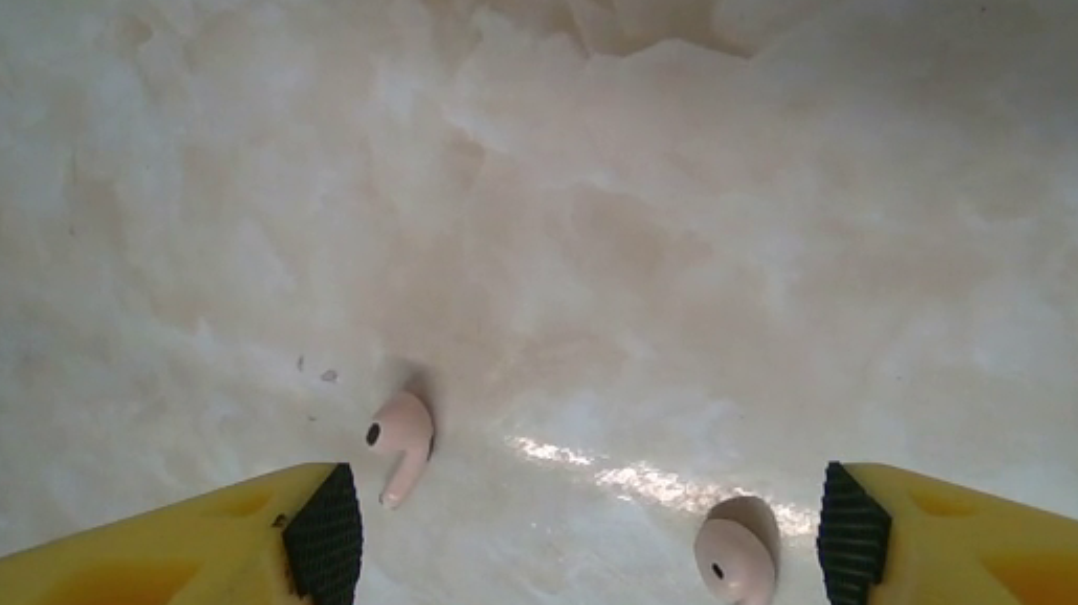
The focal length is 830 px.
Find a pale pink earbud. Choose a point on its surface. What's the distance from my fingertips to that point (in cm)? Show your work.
Where the fingertips would meet: at (592, 504), depth ≈ 9.3 cm
Pale pink earbud: at (737, 566), depth ≈ 16.9 cm
Ahead = object depth - fingertip depth = 16.9 - 9.3 = 7.6 cm
Right of the fingertips ≈ 3.1 cm
Down from the fingertips ≈ 4.2 cm
Total distance = √(ahead² + right² + down²) = √(7.6² + 3.1² + 4.2²) = 9.2 cm
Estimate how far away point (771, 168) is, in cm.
16.6
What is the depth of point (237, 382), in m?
0.227
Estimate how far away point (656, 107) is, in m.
0.174
